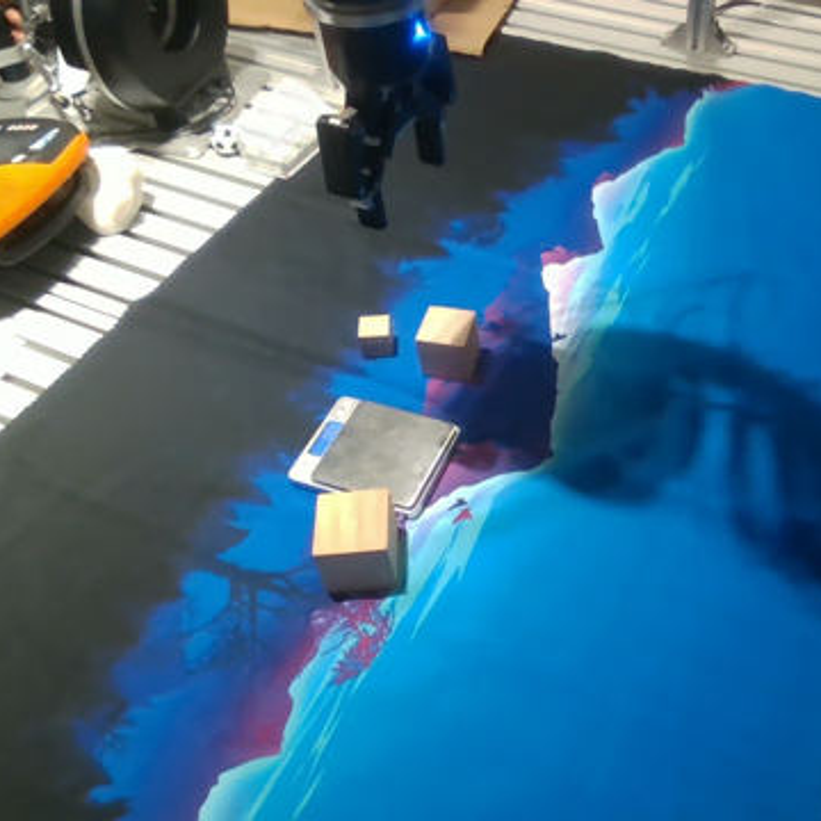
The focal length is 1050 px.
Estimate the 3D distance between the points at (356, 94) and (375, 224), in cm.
10.3
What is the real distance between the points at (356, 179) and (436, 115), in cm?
11.1
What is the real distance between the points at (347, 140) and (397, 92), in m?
0.067
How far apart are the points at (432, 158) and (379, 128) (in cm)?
10.4
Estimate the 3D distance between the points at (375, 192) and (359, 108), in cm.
6.5
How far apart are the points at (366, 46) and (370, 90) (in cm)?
3.5
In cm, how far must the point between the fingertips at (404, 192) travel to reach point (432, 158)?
4.3
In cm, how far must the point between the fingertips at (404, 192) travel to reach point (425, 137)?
4.9
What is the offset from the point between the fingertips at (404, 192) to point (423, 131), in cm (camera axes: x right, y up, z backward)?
1.4, 5.0, -0.5
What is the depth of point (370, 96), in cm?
73.5
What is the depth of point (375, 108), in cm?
74.2
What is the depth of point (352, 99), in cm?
73.7
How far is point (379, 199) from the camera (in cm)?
78.5
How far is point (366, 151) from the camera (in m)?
0.764
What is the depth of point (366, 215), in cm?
79.0
